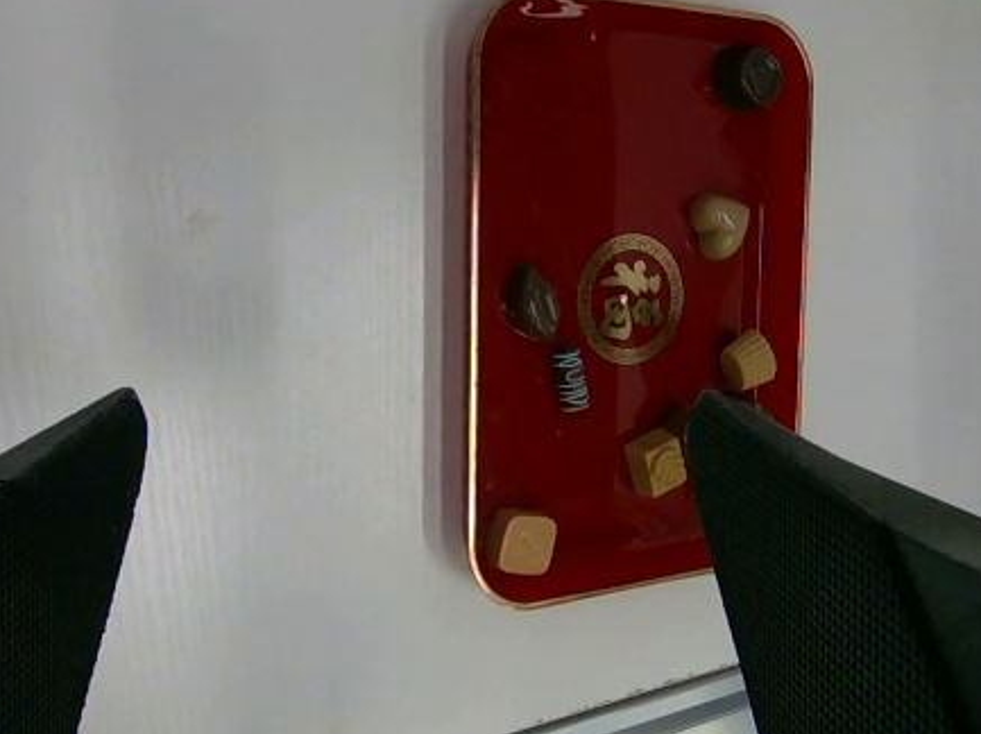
**Question:** For the tray seen at column 601, row 127, what's the left/right correction for the gripper?
A: 7 centimetres left
B: 7 centimetres right
**Answer:** B

**Question:** Give the along-axis distance from the fingertip plane to the tray seen at column 601, row 127.
A: 36 centimetres
B: 21 centimetres
C: 63 centimetres
**Answer:** B

